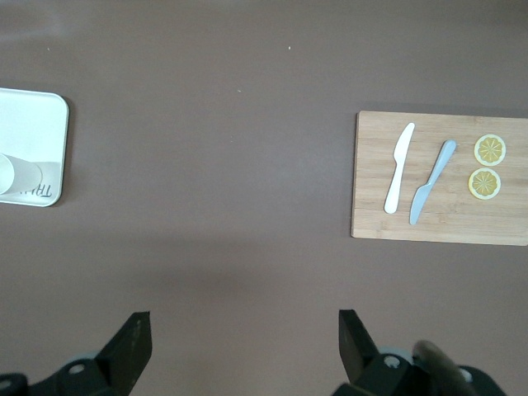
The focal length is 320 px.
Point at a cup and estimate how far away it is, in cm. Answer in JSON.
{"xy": [21, 175], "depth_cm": 56.1}
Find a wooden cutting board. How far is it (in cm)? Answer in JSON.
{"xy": [454, 216], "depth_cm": 59.4}
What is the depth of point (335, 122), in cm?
61.0
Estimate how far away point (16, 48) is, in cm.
62.0
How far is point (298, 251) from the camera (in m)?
0.61
